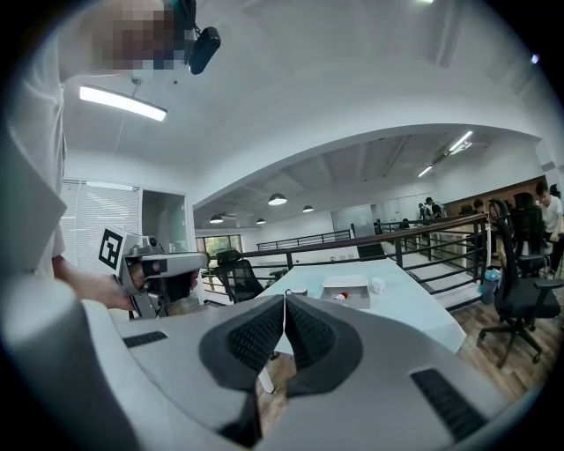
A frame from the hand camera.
Between the bottle at (339, 297) and pixel (217, 179), the one lying at greater depth is pixel (217, 179).
Pixel (185, 159) appears at a camera distance of 8 ft.
Pixel (190, 221) is more remote from the camera than pixel (388, 133) by 4 ft.
The z-distance from the camera to pixel (338, 193) is 22 ft.
The distance between the lens and pixel (259, 131) is 6 ft.
From where the picture was taken, pixel (396, 201) is about 18 ft away.
